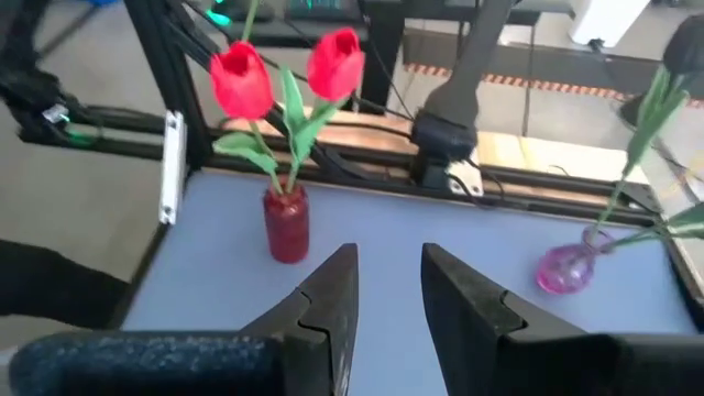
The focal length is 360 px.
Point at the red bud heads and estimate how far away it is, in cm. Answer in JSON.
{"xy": [240, 79], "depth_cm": 23.7}
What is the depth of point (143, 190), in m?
0.530
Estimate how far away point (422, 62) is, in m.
2.281
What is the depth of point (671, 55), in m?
0.303
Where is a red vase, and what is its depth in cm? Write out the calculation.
Position in the image: (287, 224)
Edges: (265, 225), (308, 223)
Size in the image = √((308 - 265)² + (225 - 223)²) = 43 px
Real size ≈ 5.0 cm
Distance from the camera = focal length × real size / size in the image = 360 × 5.0 / 43 = 41.9 cm
